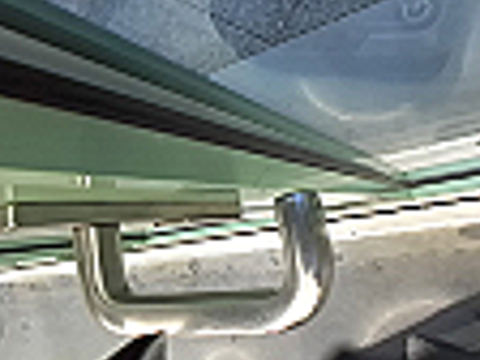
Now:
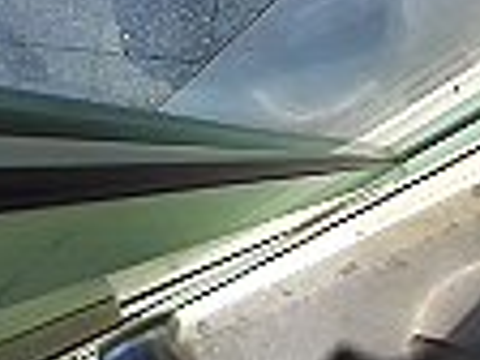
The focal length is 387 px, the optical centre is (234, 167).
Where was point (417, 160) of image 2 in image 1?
[424, 190]
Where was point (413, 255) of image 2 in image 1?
[391, 264]
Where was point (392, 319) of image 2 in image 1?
[355, 308]
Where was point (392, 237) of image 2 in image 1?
[378, 245]
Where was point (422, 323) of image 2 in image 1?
[378, 319]
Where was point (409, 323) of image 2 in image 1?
[368, 316]
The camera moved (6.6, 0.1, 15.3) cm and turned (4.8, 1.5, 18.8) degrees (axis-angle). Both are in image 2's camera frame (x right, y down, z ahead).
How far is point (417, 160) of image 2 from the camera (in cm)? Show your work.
In image 1: (424, 190)
Lens distortion: small
With the camera's turn undone = (424, 190) rotated by (-4.8, -1.5, -18.8) degrees = (415, 161)
Parallax in x = 415 − 417 = -2 px, too small to triangulate
Depth by eye ≈ 80.0 cm
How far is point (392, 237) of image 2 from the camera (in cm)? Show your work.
In image 1: (378, 245)
Lens distortion: small
With the camera's turn undone = (378, 245) rotated by (-4.8, -1.5, -18.8) degrees = (392, 228)
Parallax in y = 228 − 237 = -9 px, too small to triangulate
Depth by eye ≈ 91.0 cm
